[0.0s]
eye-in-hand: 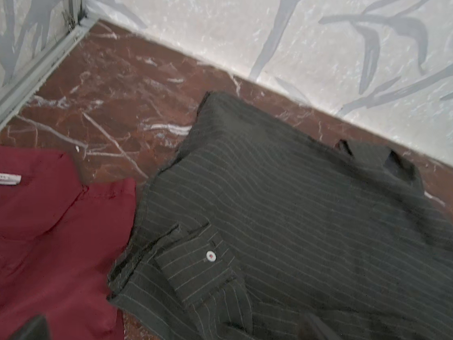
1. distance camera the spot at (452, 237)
roughly 45.7 cm
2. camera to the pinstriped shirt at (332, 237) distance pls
roughly 43.0 cm
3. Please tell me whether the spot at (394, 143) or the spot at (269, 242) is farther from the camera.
the spot at (394, 143)
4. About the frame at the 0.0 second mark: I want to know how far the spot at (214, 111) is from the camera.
roughly 43.3 cm
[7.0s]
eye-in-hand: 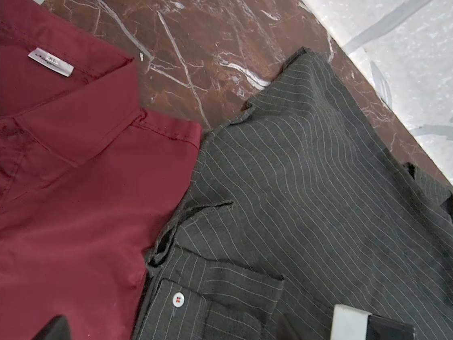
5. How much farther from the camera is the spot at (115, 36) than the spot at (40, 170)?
roughly 9.1 cm
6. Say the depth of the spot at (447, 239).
roughly 43.0 cm
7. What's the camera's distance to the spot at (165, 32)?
roughly 31.0 cm
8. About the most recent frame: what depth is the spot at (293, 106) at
roughly 35.8 cm
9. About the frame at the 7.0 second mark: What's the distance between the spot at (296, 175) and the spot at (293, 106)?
roughly 8.1 cm
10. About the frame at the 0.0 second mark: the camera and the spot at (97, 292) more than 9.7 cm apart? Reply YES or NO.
YES
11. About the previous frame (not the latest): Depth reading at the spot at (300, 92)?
roughly 62.2 cm
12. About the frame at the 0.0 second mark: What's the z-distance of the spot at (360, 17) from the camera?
roughly 51.6 cm
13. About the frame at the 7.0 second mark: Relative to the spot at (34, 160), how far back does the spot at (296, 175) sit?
roughly 16.9 cm
